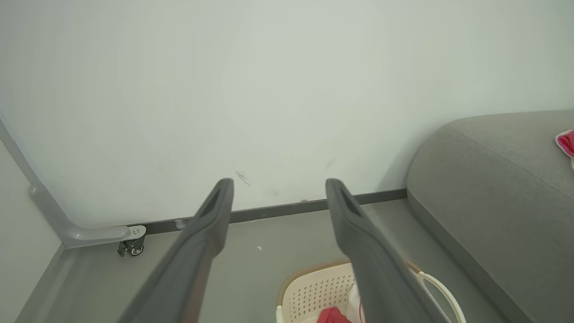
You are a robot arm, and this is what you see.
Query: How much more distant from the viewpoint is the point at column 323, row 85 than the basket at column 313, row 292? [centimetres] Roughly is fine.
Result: 8 centimetres
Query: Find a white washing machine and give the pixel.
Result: not in view
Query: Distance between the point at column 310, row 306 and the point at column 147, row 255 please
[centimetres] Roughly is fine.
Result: 46 centimetres
